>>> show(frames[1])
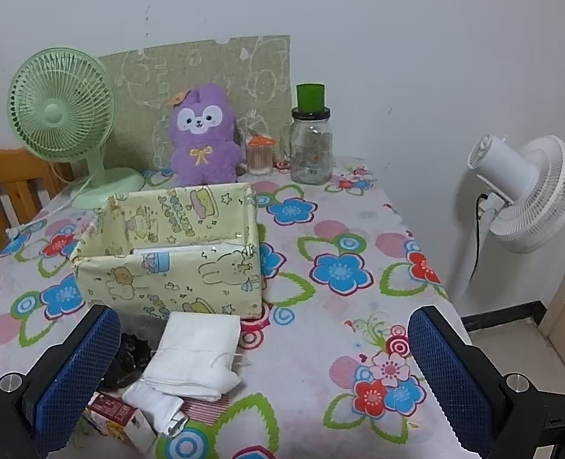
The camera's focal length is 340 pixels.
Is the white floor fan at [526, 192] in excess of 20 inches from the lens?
yes

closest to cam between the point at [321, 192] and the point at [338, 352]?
point at [338, 352]

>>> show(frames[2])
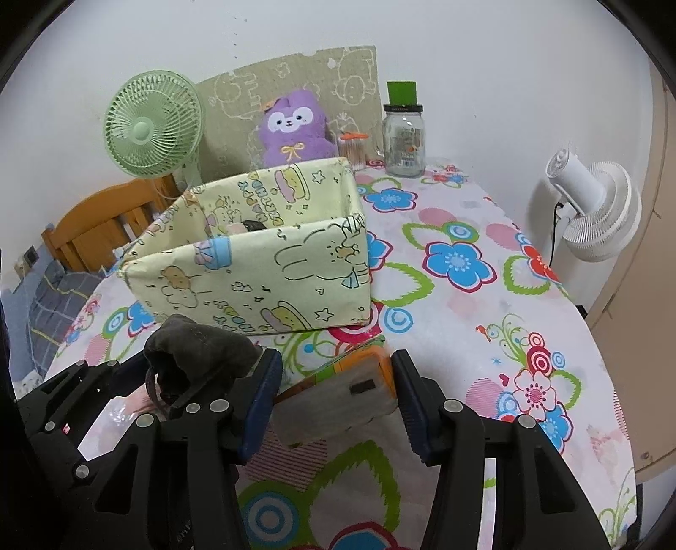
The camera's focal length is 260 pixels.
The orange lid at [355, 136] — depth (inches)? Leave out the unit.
16.9

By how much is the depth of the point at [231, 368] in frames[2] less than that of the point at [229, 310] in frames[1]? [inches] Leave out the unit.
9.0

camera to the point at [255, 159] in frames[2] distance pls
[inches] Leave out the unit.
21.9

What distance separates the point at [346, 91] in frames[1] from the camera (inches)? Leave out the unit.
27.6

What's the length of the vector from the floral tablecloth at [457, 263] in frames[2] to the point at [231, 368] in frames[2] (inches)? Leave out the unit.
9.3

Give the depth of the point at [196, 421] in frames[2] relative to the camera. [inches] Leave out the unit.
2.5

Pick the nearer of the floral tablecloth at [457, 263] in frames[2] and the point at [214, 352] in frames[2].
point at [214, 352] in frames[2]

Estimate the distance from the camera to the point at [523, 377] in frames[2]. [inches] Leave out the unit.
6.0

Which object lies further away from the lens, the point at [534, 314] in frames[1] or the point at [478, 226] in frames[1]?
point at [534, 314] in frames[1]

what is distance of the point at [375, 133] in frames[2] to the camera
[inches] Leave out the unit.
20.0

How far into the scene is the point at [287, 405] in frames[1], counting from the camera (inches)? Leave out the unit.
11.0

